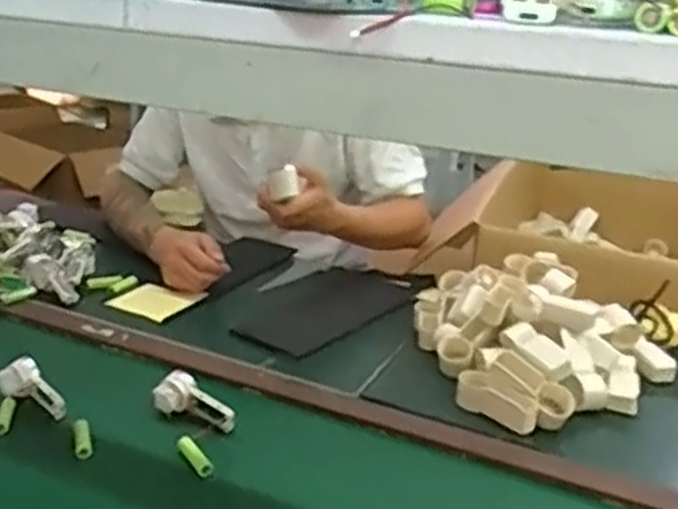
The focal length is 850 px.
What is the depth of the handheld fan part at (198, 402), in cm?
90.1
